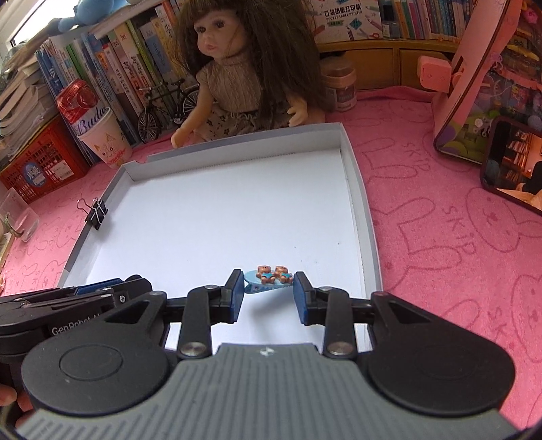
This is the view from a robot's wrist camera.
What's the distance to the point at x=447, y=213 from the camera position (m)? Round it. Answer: 0.19 meters.
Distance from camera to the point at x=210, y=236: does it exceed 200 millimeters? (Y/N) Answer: Y.
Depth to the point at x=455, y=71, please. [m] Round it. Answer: 0.19 meters.
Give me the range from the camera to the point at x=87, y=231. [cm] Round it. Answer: 25 centimeters.
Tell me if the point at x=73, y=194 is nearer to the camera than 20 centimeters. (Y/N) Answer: N.
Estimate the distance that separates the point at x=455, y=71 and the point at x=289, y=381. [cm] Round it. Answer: 33 centimeters.
